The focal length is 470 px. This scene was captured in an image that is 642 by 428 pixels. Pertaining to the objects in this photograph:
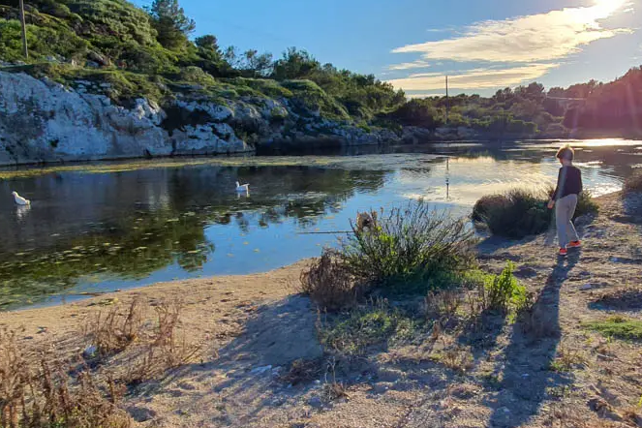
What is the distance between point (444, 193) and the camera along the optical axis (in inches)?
756

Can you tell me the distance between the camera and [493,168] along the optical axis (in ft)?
91.9

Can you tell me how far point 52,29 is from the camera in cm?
5984

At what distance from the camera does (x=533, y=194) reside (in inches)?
488

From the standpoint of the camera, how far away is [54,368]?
450 cm

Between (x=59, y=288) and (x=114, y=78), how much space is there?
134ft

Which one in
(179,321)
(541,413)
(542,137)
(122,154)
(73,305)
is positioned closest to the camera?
(541,413)

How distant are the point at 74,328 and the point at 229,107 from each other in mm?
47735

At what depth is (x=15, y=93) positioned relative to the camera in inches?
1507

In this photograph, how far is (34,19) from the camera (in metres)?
61.8

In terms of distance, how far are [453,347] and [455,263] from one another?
2.63m

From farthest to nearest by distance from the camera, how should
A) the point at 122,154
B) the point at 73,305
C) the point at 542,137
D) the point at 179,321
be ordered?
the point at 542,137, the point at 122,154, the point at 73,305, the point at 179,321

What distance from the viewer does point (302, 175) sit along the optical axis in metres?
27.7

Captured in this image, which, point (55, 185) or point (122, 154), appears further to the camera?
point (122, 154)

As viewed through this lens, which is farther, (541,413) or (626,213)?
(626,213)

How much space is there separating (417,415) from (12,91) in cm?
4400

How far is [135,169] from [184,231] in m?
19.8

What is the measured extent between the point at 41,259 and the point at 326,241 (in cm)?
658

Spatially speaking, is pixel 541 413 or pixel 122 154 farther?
pixel 122 154

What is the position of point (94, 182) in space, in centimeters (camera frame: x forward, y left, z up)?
(2523, 1175, 165)

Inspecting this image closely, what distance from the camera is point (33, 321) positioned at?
685 centimetres

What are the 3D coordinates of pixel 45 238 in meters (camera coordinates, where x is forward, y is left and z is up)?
(13.08, 7.36, -0.66)

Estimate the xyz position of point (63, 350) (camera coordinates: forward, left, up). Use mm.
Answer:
(5323, 2808, -1487)
